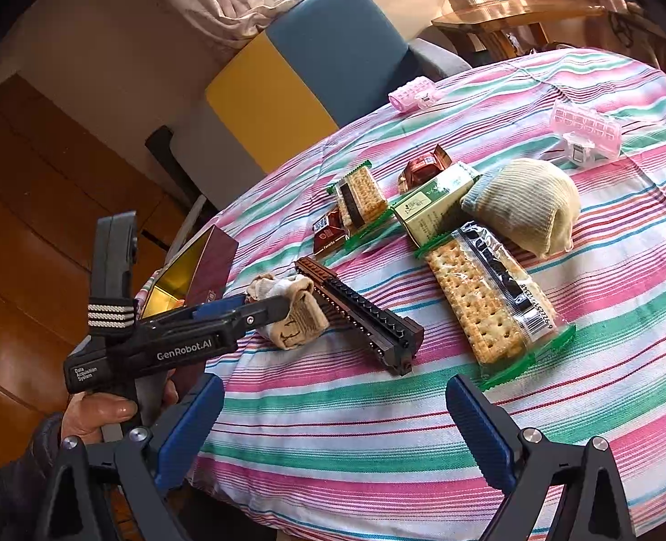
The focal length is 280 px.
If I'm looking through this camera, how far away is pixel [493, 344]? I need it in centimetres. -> 11.9 centimetres
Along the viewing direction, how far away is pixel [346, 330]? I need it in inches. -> 8.1 inches
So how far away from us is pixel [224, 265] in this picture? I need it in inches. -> 15.8 inches
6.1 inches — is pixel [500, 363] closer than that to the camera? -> yep
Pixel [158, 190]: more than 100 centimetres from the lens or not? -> yep
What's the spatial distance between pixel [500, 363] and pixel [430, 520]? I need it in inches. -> 3.6 inches
